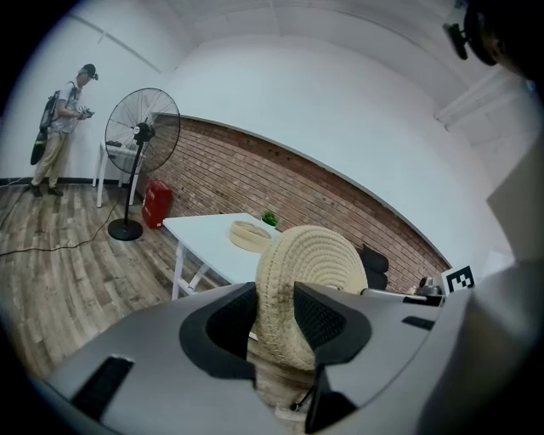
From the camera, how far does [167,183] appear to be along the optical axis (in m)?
1.407

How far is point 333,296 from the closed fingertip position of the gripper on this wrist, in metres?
0.047

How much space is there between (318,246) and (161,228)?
6.468 feet

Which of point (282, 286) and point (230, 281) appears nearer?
point (282, 286)

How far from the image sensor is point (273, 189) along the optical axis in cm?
113.9

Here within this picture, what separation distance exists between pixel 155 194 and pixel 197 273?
4.336 ft

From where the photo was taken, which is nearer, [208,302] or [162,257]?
[208,302]

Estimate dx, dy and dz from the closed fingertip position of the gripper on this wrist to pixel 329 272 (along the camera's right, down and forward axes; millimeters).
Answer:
(61, 14, 35)

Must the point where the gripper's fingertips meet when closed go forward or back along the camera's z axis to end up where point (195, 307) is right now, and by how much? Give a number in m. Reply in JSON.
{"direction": "back", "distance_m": 0.049}

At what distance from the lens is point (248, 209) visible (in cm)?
120.1

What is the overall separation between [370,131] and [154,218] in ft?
7.974

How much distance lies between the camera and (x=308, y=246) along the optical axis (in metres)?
0.136

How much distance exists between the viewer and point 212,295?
0.081 meters

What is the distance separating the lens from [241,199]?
1.206 meters

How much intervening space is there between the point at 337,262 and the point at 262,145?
1.240 meters

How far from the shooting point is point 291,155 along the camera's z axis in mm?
1077

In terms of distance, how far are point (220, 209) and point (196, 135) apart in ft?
3.243

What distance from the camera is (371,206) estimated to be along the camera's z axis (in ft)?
3.192

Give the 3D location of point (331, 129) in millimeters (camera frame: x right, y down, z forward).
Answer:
(475, -724, 869)

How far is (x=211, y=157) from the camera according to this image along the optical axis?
48.75 inches

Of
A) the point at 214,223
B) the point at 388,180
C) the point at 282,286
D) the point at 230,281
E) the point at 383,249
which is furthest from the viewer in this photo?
the point at 383,249

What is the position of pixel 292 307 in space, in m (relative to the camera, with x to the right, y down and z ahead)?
(0.019, 0.087, 0.109)

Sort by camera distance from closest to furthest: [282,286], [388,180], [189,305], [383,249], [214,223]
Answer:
[189,305]
[282,286]
[214,223]
[388,180]
[383,249]

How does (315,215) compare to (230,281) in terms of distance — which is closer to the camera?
(230,281)

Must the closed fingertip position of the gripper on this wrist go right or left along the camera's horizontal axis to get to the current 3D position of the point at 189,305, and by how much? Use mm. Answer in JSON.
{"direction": "left", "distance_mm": 60}

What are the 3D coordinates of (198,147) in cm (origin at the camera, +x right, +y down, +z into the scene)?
(-87.4, -83.1, 126.2)

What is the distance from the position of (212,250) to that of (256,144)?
1081 mm
